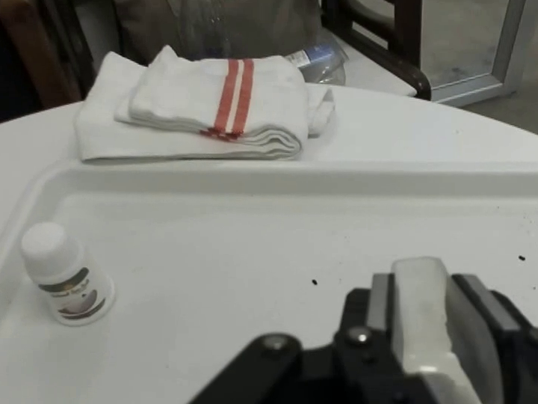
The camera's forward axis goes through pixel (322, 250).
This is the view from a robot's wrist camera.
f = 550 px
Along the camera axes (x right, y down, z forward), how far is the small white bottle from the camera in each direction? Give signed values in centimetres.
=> (-15.5, 2.0, 34.6)
